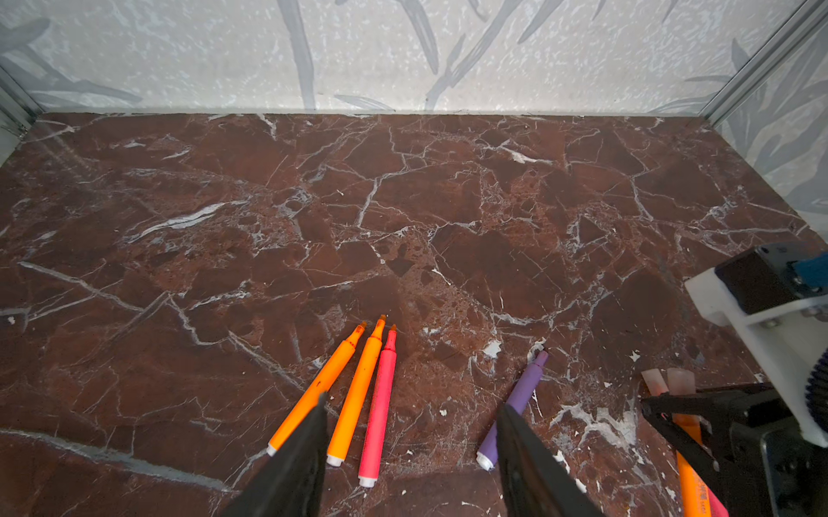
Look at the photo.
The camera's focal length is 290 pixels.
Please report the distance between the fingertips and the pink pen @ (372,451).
Approximately 170 mm.
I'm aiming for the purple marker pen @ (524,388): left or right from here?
From what I can see, right.
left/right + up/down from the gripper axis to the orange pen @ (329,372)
Aligning the claw with the orange pen @ (329,372) in the end effector's frame takes 72 mm left and 114 mm down.
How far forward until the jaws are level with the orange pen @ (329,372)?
Looks like 128 mm.
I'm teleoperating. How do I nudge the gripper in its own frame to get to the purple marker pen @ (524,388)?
The gripper should go 107 mm right, 137 mm down and 129 mm forward.
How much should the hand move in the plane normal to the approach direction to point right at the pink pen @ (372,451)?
Aligning the claw with the pink pen @ (372,451) in the gripper's frame takes 31 mm left and 146 mm down.
